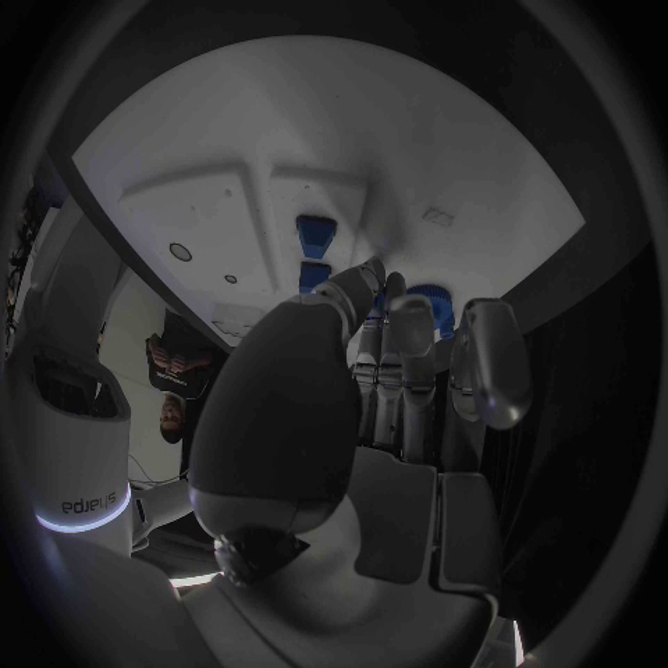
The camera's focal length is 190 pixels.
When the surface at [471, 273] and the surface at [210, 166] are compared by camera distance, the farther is the surface at [471, 273].
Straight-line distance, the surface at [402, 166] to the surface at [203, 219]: 12.3 centimeters.
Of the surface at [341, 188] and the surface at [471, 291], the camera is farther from the surface at [471, 291].
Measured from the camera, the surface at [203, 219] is 9.7 centimeters away.
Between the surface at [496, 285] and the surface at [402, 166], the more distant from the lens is the surface at [496, 285].
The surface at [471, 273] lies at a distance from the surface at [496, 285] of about 3.6 centimeters.
